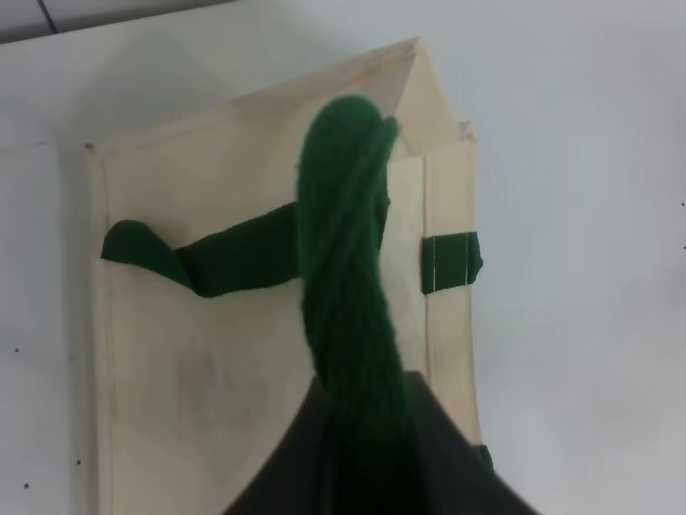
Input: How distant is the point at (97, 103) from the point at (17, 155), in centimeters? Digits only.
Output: 6.4
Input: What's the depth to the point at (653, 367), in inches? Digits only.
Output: 18.5
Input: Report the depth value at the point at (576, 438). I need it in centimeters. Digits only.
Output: 45.3
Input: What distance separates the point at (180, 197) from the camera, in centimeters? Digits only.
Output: 42.5
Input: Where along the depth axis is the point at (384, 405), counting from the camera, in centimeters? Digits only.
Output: 9.3
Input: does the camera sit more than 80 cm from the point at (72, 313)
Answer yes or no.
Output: No
